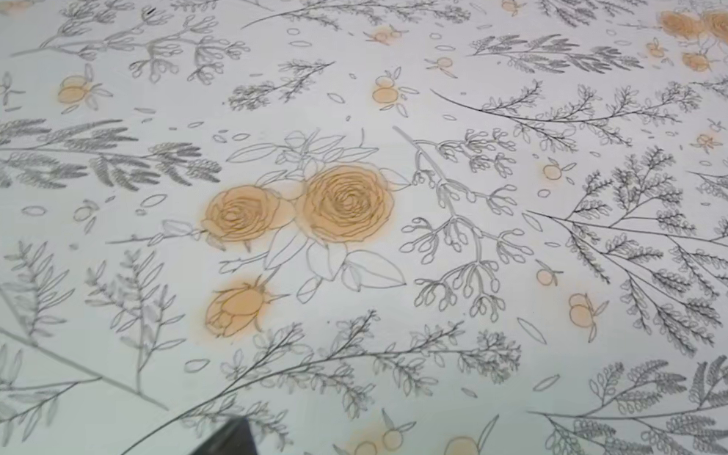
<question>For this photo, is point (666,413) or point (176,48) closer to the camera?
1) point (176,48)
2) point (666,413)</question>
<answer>2) point (666,413)</answer>
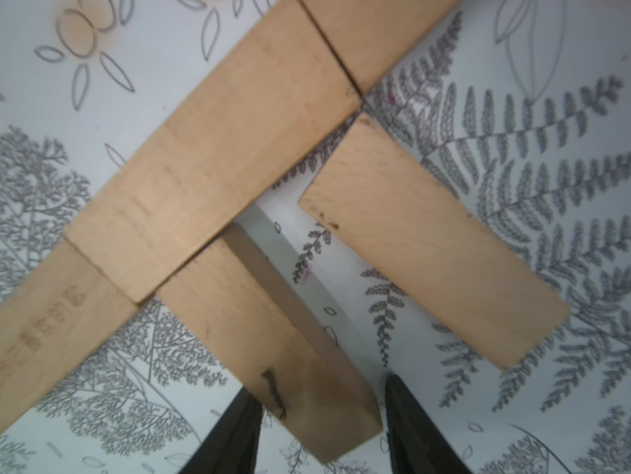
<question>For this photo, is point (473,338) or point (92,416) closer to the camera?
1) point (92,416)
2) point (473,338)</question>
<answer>2) point (473,338)</answer>
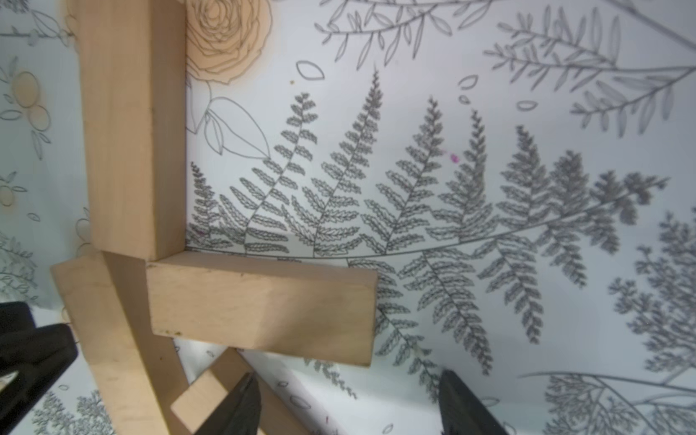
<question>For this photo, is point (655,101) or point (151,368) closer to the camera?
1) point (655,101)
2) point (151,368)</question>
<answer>1) point (655,101)</answer>
